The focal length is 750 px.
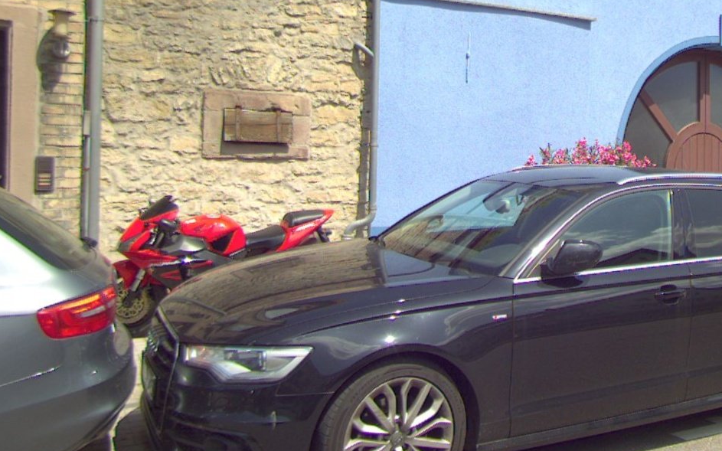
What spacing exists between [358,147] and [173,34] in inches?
77.3

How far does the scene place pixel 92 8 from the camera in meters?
6.51

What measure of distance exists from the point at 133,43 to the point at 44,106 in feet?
3.35

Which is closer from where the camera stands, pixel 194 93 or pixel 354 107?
pixel 194 93

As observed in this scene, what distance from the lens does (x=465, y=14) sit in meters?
7.72

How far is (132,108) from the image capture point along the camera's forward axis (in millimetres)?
6898

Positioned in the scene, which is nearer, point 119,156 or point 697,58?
point 119,156

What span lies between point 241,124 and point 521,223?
300 centimetres

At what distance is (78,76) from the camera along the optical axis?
21.2 feet

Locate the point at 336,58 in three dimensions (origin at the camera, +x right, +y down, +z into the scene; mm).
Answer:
(-221, -1562, 7356)

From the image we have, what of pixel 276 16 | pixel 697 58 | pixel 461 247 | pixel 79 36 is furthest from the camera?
pixel 697 58

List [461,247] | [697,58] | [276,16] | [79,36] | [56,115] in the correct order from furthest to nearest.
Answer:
[697,58]
[276,16]
[79,36]
[56,115]
[461,247]

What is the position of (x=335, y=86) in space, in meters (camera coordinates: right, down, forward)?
(-0.23, -1.31, 7.40)

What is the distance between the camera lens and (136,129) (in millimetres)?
6872

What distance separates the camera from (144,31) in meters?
6.81

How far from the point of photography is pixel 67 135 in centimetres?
619

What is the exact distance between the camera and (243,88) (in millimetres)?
7097

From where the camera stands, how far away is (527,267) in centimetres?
356

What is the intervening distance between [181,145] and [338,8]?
192 centimetres

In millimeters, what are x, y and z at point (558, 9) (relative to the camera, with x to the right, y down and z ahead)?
(2246, -2362, 8226)

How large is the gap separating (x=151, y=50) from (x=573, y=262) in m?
4.65

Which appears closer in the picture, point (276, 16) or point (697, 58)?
point (276, 16)

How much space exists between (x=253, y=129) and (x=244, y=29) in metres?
0.89
